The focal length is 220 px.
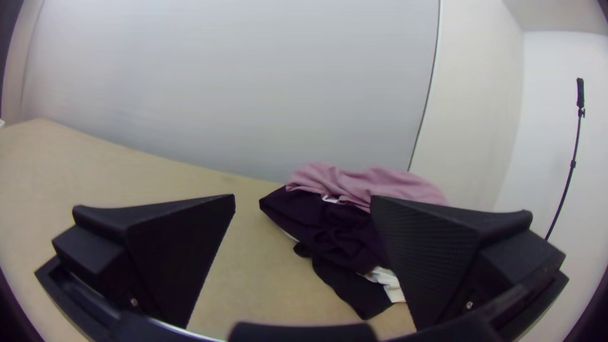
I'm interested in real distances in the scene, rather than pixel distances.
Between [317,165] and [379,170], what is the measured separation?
0.366 ft

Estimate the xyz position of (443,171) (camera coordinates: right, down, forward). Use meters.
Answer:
(0.493, 0.093, 0.660)

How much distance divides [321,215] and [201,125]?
430 millimetres

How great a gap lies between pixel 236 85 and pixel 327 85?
0.847 feet

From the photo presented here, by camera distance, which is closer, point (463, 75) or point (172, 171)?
point (172, 171)

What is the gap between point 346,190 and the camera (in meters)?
0.323

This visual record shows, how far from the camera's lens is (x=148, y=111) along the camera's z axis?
513 mm

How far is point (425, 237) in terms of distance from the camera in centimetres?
5.9

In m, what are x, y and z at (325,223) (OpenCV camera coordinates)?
(0.031, 0.114, 0.303)

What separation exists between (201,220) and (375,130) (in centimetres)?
66.5

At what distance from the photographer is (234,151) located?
0.595m

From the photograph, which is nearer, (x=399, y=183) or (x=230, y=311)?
(x=230, y=311)

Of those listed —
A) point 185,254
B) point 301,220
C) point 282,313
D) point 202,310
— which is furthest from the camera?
point 301,220

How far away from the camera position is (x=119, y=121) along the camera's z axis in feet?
1.610

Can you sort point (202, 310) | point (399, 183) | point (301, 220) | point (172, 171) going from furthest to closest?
1. point (172, 171)
2. point (399, 183)
3. point (301, 220)
4. point (202, 310)

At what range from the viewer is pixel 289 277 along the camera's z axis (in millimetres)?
244

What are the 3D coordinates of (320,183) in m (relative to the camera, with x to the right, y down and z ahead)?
(0.025, 0.063, 0.350)

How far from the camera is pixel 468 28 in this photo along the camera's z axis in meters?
0.550

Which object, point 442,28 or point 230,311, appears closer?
point 230,311

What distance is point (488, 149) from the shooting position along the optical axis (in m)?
0.546

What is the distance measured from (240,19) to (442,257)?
2.119 feet

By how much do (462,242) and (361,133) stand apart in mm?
641

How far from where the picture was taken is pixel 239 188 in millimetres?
468
